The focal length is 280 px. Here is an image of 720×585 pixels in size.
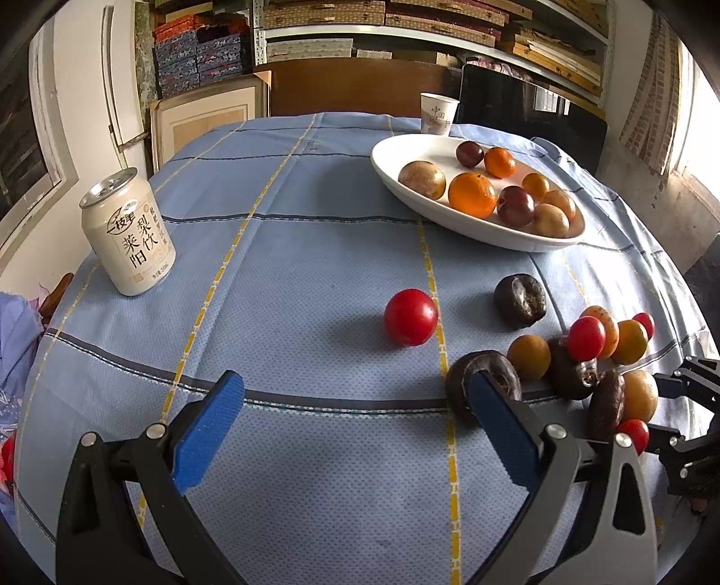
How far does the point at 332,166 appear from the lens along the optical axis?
0.32 m

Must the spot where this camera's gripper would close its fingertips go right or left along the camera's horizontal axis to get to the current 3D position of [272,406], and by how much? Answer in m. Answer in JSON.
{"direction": "left", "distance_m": 0.044}

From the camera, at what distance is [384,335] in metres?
0.17

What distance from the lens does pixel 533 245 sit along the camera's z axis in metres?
0.19

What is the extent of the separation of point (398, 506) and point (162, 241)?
0.773 ft

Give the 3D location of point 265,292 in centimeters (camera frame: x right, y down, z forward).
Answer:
(-6.3, -0.3, 18.5)

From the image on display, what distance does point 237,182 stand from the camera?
294 millimetres

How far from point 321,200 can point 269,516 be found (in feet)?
0.86

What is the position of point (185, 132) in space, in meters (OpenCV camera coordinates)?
(-0.824, -0.789, 0.972)

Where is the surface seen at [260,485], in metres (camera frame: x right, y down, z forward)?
(-0.046, 0.091, 0.105)

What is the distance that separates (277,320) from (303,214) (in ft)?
0.39

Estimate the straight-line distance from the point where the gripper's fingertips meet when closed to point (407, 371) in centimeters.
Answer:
3.6

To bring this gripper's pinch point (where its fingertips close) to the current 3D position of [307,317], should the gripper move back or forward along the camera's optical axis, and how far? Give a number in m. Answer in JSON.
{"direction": "forward", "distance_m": 0.042}

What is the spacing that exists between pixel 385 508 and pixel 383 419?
0.154 ft

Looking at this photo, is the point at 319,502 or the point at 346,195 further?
the point at 346,195

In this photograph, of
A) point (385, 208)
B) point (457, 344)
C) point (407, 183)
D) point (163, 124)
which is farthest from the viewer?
point (163, 124)

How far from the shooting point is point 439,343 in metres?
0.16

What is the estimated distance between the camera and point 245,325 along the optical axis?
0.546 feet

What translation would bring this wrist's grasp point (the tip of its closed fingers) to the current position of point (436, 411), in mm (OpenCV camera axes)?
(43, 26, 4)

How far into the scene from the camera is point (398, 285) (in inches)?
7.58

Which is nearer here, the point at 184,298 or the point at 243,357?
the point at 243,357

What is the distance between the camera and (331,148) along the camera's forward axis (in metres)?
0.37

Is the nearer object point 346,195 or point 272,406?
point 272,406

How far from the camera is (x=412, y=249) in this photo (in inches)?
8.59

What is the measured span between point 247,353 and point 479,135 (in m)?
0.62

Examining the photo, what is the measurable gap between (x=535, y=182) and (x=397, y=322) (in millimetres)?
276

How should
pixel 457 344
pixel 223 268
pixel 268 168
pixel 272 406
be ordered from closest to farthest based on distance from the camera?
pixel 272 406, pixel 457 344, pixel 223 268, pixel 268 168
